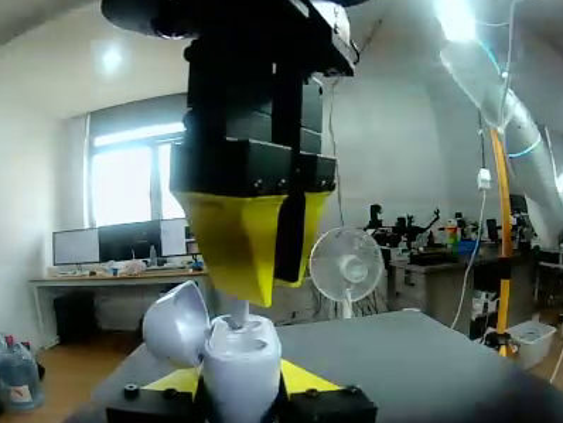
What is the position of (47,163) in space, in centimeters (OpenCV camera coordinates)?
(-239.7, -60.0, 238.6)

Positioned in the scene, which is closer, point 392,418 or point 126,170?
point 392,418

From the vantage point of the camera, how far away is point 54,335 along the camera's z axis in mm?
2114

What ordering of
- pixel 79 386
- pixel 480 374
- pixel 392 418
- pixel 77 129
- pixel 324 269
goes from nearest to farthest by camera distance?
1. pixel 392 418
2. pixel 480 374
3. pixel 324 269
4. pixel 79 386
5. pixel 77 129

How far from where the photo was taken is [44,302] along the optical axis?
2.085 m

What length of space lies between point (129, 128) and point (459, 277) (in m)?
3.242

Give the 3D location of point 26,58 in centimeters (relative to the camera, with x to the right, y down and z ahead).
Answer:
(-197.4, -137.3, 151.6)

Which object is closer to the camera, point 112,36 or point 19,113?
point 112,36

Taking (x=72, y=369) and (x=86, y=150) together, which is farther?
(x=86, y=150)

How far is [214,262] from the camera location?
8.2 cm

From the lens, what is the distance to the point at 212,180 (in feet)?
0.217

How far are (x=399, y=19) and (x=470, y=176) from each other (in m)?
1.804

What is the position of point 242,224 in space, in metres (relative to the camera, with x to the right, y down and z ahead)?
(-0.009, 0.003, 0.068)

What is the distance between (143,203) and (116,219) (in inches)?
14.40

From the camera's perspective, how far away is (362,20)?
2066 millimetres

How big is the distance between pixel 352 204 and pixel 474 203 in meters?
1.462

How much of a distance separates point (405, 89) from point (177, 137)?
251.2 centimetres

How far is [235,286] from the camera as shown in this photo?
0.279 ft

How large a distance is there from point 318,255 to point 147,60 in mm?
2179

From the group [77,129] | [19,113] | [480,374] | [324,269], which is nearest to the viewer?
[480,374]

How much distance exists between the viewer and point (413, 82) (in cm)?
291.9

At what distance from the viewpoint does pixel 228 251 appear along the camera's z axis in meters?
0.076

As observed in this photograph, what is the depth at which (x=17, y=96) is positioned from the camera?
1.884 meters
